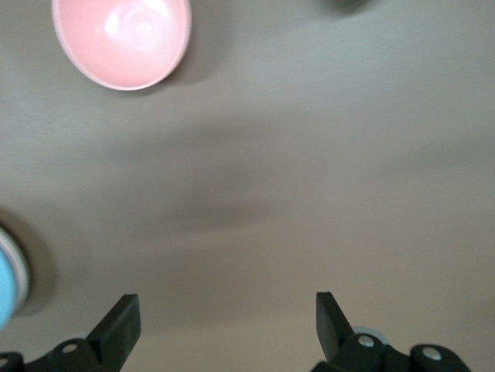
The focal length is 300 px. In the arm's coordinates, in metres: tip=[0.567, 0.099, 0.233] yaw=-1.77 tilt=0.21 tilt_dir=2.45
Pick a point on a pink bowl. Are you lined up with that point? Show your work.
Pink bowl: at (126, 44)
Where the gripper would land: (256, 180)
Error right in the picture ≈ -0.146 m
Error up in the picture ≈ 0.162 m
Picture right, in the arm's axes = (cos(yaw), sin(yaw)) = (cos(-1.77), sin(-1.77)) = (-0.198, -0.980)
Picture up, in the arm's axes = (-sin(yaw), cos(yaw)) = (0.980, -0.198)
Move = error right × picture right + error up × picture up = -0.146 × (-0.198, -0.980) + 0.162 × (0.980, -0.198) = (0.188, 0.111) m
Target = tip + move = (0.567, 0.099) + (0.188, 0.111) = (0.755, 0.210) m
Distance to move = √(0.188² + 0.111²) = 0.218 m
Lined up (within 0.02 m)? 0.218 ≥ 0.02, so no
